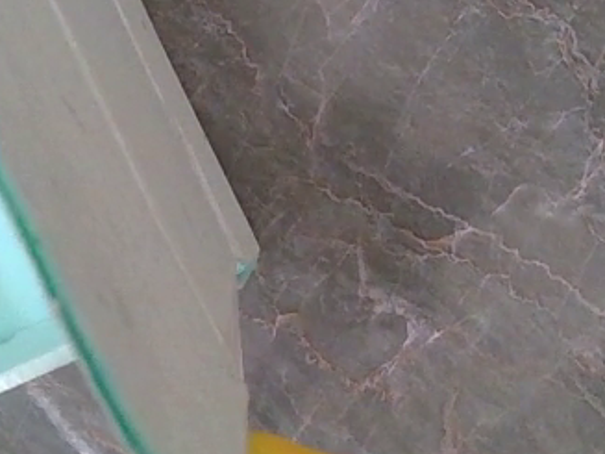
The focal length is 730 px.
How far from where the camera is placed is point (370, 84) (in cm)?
21.2

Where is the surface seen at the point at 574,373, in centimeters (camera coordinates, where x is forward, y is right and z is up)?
(21.9, 7.8, -4.2)

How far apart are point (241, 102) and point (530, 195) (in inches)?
3.44

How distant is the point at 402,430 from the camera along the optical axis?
0.224 m

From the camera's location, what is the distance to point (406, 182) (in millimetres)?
215

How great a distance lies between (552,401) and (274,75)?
0.125 meters

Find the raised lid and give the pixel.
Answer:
(76,130)

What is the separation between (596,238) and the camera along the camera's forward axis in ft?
0.700

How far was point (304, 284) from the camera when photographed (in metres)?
0.220

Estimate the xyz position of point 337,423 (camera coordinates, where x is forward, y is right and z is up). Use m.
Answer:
(0.225, 0.010, -0.060)

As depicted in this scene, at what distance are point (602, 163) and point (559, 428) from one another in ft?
0.255

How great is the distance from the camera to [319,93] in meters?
0.213

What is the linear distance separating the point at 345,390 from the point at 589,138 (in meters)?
0.101

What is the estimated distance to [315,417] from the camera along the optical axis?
225mm

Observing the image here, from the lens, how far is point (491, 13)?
0.207 meters
